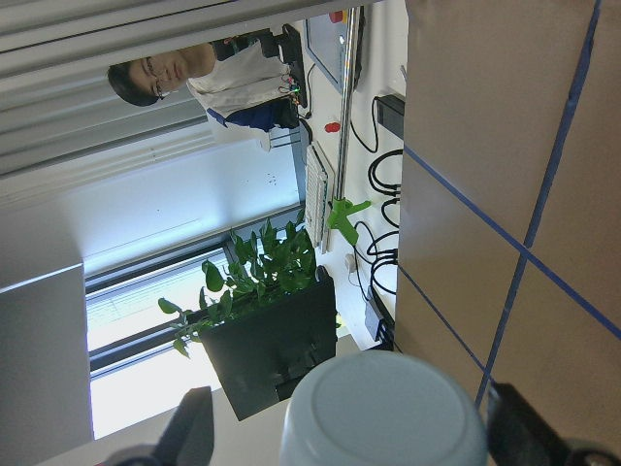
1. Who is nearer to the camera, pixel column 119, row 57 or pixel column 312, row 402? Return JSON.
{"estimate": "pixel column 312, row 402"}
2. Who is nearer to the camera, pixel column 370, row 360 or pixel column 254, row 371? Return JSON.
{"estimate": "pixel column 370, row 360"}
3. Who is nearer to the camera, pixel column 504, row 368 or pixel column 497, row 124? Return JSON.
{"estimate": "pixel column 497, row 124"}
